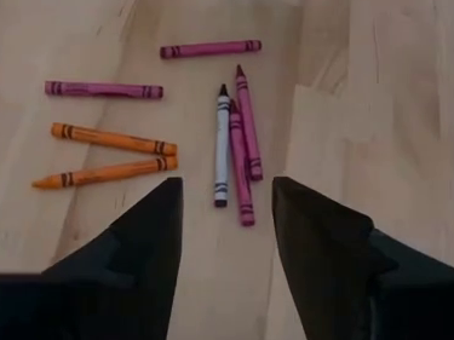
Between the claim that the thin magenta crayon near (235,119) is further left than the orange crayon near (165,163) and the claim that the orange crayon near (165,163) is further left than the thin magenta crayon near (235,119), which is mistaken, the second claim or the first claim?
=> The first claim
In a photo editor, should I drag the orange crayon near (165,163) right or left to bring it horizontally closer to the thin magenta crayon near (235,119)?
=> Right
